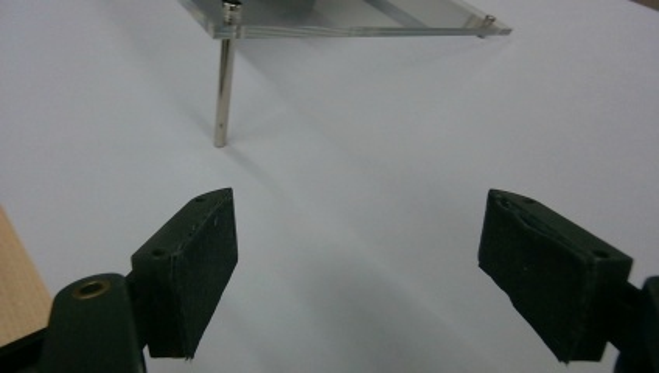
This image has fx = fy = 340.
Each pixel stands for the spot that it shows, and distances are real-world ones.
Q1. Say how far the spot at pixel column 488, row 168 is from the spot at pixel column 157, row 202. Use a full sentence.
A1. The vector from the spot at pixel column 488, row 168 to the spot at pixel column 157, row 202 has a length of 165 mm.

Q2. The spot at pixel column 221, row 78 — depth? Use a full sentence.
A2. From the lens, the spot at pixel column 221, row 78 is about 155 mm away.

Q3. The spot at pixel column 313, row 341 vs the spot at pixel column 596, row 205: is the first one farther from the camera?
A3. No.

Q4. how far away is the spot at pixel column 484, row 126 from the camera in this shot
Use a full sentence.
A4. In this image, the depth of the spot at pixel column 484, row 126 is roughly 200 mm.

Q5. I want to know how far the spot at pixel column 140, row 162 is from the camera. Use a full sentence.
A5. From the viewpoint of this photo, the spot at pixel column 140, row 162 is 162 mm away.

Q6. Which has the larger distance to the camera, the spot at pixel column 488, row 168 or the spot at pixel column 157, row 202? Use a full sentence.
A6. As for the spot at pixel column 488, row 168 and the spot at pixel column 157, row 202, the farther away is the spot at pixel column 488, row 168.

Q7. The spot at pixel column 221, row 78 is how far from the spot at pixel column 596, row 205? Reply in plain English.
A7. Straight-line distance, the spot at pixel column 596, row 205 to the spot at pixel column 221, row 78: 196 mm.

